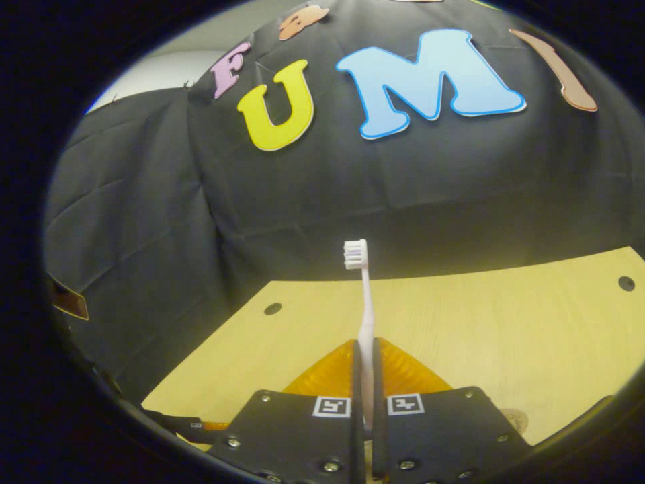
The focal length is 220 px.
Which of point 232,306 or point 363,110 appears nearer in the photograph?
point 363,110

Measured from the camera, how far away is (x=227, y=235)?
0.907 m

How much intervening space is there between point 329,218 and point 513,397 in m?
0.583

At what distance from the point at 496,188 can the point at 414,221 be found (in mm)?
203

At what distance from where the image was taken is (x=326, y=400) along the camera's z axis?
6.5cm

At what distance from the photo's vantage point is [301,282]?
684 millimetres

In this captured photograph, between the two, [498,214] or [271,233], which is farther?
[271,233]

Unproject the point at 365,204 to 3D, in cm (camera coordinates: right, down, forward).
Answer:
(10.0, -10.3, 51.9)

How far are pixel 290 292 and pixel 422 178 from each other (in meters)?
0.494

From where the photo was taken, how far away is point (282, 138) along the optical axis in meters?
0.585

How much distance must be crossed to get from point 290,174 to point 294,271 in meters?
0.359

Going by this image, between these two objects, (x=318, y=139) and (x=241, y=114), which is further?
(x=241, y=114)

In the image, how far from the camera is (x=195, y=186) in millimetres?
891

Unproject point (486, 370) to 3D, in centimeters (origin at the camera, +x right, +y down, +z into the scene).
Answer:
(20.2, 18.3, 17.7)

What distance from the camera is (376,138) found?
0.438 m

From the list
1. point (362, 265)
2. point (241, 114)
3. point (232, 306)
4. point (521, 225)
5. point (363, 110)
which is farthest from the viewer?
point (232, 306)

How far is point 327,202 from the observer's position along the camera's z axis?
578 millimetres

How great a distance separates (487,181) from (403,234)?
239mm

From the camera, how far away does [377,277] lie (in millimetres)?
575

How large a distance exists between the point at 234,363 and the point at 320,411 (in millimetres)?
428

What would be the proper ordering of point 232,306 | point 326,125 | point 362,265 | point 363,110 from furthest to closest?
point 232,306
point 326,125
point 363,110
point 362,265

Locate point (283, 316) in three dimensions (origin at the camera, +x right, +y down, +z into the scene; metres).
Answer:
(-0.099, 0.203, 0.508)

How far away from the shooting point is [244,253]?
878mm
